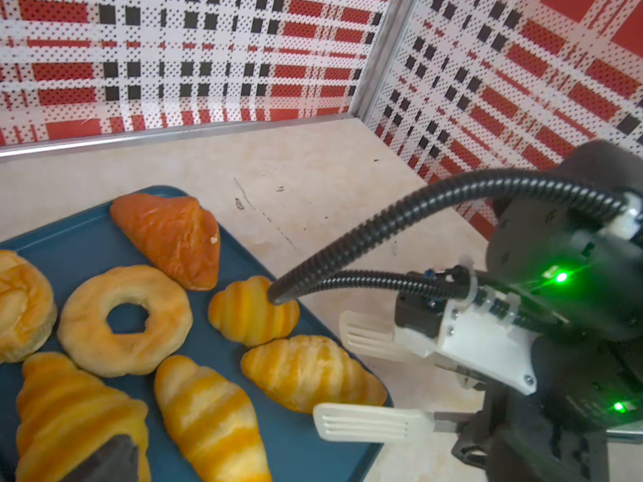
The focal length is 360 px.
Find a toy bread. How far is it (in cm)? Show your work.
Pixel: (205, 406)
Edges: (175, 442), (256, 418)
Size in pixels = sqrt((256 - 175)^2 + (442 - 418)^2) = 84 px
True size ≈ 6.3 cm
Distance from the camera = focal length * true size / size in pixels = 360 * 6.3 / 84 = 27.0 cm
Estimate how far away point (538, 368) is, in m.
0.219
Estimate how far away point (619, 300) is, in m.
0.156
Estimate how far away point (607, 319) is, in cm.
16.3
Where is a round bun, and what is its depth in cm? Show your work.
Pixel: (105, 352)
Edges: (87, 279), (161, 361)
Size in pixels = sqrt((161 - 87)^2 + (361 - 279)^2) = 110 px
True size ≈ 9.8 cm
Distance from the camera = focal length * true size / size in pixels = 360 * 9.8 / 110 = 32.1 cm
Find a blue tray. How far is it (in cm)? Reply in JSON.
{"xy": [76, 247], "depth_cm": 37.7}
